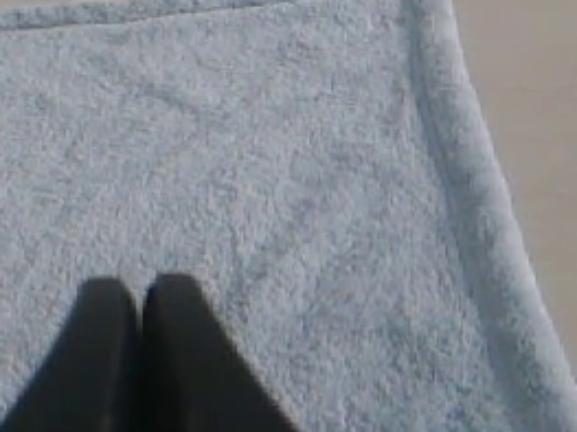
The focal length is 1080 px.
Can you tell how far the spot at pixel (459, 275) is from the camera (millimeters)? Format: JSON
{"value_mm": 383}

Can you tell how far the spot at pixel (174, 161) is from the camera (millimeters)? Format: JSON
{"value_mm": 438}

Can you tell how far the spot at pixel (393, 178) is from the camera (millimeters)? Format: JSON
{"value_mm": 421}

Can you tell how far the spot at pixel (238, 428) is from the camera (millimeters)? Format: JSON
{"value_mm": 88}

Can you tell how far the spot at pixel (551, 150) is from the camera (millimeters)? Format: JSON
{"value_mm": 429}

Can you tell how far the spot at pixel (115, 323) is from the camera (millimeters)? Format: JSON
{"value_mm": 104}

